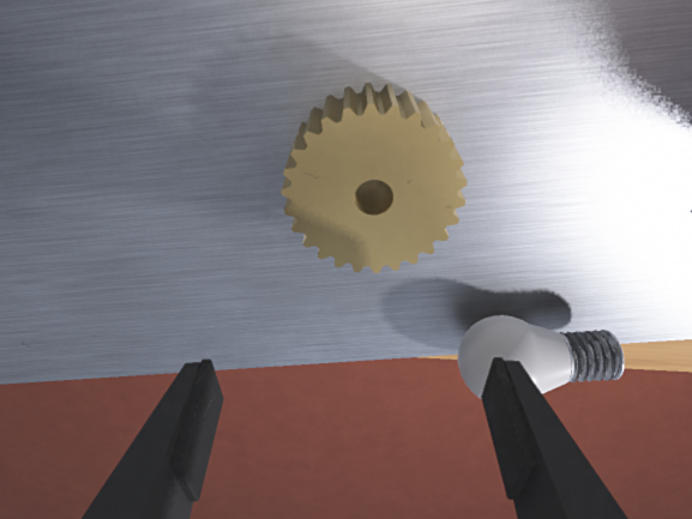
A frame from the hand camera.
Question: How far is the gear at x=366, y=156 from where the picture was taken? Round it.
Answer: 11 cm

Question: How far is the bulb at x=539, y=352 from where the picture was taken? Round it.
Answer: 14 cm

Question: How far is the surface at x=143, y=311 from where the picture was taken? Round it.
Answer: 16 cm

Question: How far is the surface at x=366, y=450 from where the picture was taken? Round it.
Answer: 153 cm

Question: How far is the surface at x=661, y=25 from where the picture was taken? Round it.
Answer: 11 cm

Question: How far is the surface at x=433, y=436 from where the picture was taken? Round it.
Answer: 149 cm

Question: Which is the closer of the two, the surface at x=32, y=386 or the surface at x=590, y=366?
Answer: the surface at x=590, y=366

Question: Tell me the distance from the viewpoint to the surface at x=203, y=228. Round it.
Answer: 14 cm

